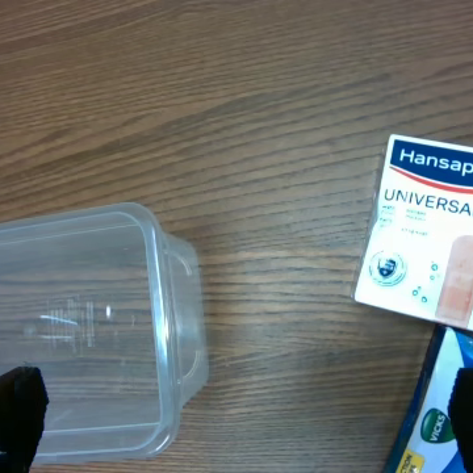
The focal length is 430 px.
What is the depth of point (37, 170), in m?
0.37
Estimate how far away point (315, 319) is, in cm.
29.9
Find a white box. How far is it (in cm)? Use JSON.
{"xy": [439, 230], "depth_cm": 25.0}
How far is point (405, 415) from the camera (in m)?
0.28
